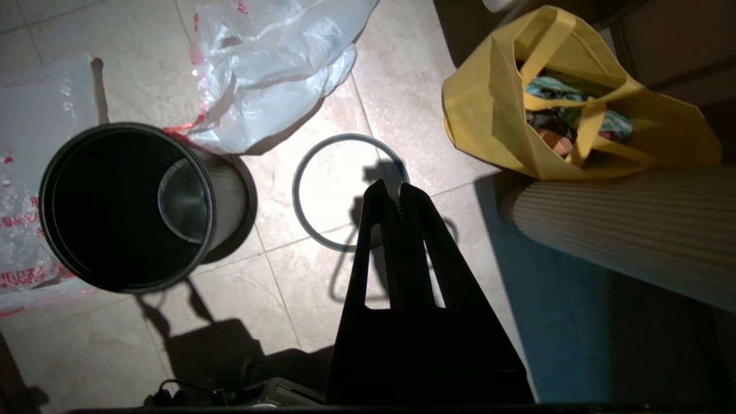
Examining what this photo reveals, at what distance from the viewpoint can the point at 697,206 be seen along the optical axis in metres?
0.341

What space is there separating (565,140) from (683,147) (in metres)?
0.159

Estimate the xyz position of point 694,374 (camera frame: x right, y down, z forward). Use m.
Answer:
(0.765, 0.385, 0.850)

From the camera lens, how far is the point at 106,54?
0.825 meters

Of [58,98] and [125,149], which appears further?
[58,98]

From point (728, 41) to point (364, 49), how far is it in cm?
60.8

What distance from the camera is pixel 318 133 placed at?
2.644ft

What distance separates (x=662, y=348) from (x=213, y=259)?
41.31 inches

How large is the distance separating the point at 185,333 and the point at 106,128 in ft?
1.661

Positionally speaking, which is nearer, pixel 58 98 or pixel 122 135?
pixel 122 135

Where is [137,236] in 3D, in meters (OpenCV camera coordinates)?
(-0.435, 0.054, 0.704)

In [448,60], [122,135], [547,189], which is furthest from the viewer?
[448,60]

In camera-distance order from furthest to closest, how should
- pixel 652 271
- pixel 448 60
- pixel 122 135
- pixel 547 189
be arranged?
pixel 448 60 > pixel 547 189 > pixel 122 135 > pixel 652 271

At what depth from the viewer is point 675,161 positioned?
1.819 ft

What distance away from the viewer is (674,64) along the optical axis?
0.652m

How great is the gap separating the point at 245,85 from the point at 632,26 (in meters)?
0.751

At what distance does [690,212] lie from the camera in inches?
13.58

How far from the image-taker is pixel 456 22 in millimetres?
796

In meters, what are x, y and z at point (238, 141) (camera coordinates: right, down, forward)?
(-0.218, -0.114, 0.635)

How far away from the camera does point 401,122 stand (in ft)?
2.658

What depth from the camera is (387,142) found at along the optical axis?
0.813 metres

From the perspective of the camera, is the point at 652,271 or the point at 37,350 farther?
the point at 37,350

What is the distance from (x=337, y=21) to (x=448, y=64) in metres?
0.258
